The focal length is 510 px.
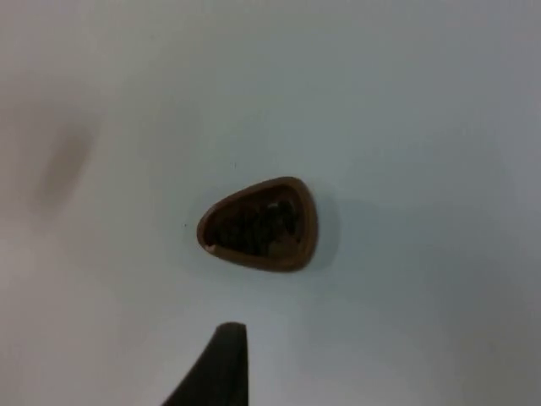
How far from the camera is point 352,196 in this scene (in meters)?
0.404

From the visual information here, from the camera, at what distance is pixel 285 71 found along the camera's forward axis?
45.8 cm

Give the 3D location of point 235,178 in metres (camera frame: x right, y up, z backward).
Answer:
(-0.029, 0.033, -0.431)

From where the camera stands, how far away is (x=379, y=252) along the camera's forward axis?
1.261ft

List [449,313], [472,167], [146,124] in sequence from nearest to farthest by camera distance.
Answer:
1. [449,313]
2. [472,167]
3. [146,124]

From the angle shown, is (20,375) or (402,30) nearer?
(20,375)

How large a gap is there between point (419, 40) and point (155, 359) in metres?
0.339

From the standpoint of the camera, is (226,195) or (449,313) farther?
(226,195)

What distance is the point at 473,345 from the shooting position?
13.78 inches

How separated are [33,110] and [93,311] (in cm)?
21.5

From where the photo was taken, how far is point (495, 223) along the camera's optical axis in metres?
0.375

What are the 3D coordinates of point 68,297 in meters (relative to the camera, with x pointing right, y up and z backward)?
(-0.164, -0.065, -0.423)

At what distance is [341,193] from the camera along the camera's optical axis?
1.335ft

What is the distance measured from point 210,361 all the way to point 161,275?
32.6 centimetres

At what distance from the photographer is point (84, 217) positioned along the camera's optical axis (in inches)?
17.55

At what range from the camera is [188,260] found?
1.355 feet

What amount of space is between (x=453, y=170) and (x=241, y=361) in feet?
1.105

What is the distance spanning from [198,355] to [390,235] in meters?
0.170

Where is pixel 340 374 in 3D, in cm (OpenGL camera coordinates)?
(4.9, -10.9, -36.1)

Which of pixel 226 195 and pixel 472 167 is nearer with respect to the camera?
pixel 472 167

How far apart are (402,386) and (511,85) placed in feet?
0.818

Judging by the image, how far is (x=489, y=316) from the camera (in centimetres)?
35.4

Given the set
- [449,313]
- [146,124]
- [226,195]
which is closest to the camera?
[449,313]
